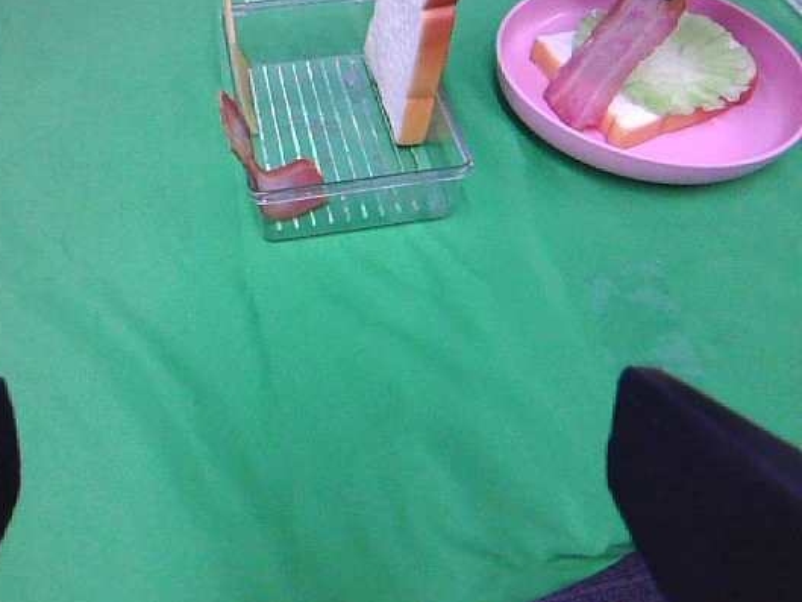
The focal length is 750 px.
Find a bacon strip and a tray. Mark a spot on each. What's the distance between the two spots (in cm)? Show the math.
Bacon strip: at (642, 18), depth ~ 47.0 cm
Tray: at (297, 75), depth ~ 56.7 cm
Gap in the image plane ~ 21.7 cm
Depth gap = 56.7 - 47.0 = 9.7 cm
Straight-line distance = sqrt(gap in the image plane**2 + depth gap**2) = sqrt(21.7**2 + 9.7**2) = 23.8 cm
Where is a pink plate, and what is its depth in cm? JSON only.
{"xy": [729, 146], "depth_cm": 50.6}
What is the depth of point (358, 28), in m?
0.588
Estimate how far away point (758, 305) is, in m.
0.434
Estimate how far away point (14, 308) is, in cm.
43.5
